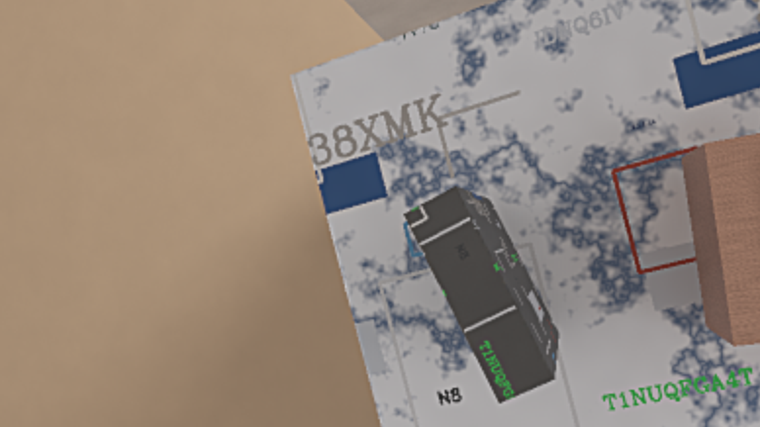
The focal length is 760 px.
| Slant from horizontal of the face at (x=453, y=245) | 0° |
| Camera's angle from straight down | 14° |
